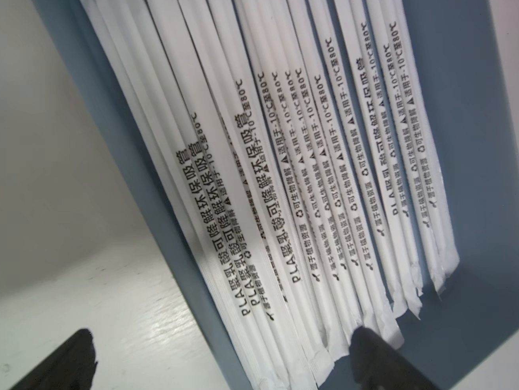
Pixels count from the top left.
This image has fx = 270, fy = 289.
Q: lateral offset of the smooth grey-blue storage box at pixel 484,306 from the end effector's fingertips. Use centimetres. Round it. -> About 17 centimetres right.
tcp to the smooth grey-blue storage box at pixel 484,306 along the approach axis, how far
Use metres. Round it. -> Approximately 0.06 metres.
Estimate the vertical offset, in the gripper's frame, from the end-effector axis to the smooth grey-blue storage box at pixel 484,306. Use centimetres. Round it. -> It's 5 centimetres down in the gripper's frame.
